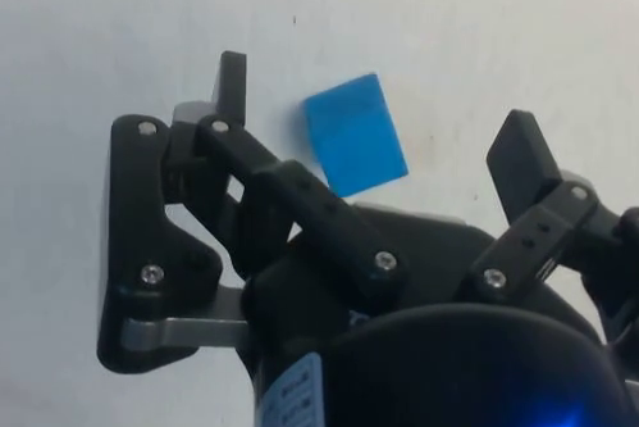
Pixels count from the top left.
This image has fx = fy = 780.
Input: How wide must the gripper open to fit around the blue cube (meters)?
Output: 0.052m
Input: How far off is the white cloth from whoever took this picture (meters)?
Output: 0.467m
